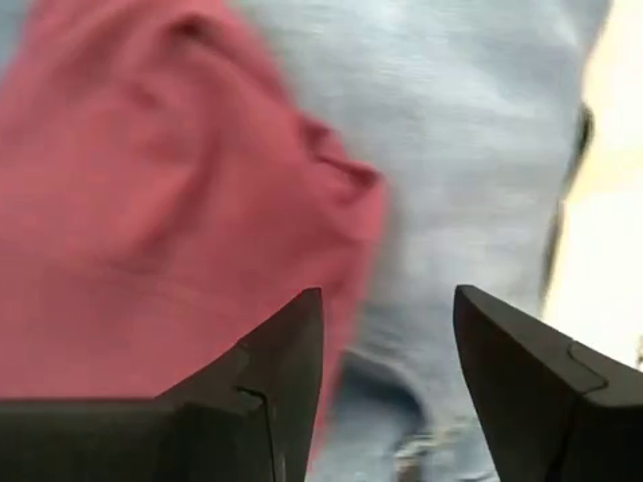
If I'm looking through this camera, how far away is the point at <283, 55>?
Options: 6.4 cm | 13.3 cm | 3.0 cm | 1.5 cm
13.3 cm

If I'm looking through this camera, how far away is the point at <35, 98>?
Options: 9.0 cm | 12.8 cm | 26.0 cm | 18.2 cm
12.8 cm

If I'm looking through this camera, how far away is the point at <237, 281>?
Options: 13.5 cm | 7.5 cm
13.5 cm

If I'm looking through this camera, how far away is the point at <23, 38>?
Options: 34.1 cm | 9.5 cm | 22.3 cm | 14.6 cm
14.6 cm

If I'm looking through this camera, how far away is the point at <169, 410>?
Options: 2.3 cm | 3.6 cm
3.6 cm

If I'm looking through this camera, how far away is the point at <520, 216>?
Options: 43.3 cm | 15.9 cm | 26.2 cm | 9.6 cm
15.9 cm

